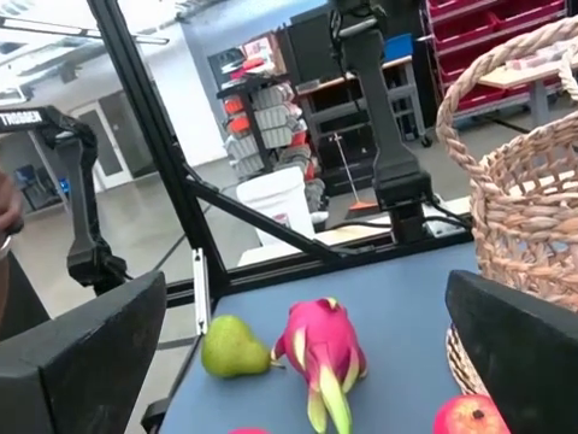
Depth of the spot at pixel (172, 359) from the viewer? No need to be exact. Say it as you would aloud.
Six hundred nineteen millimetres.
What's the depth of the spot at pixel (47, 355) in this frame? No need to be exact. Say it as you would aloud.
Fifty-nine millimetres.
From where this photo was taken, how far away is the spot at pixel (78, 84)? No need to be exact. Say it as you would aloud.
Four thousand six hundred seventy-two millimetres.
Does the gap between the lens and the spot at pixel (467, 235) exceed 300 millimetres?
Yep.
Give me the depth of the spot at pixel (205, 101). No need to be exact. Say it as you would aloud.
Five thousand one hundred fifteen millimetres.
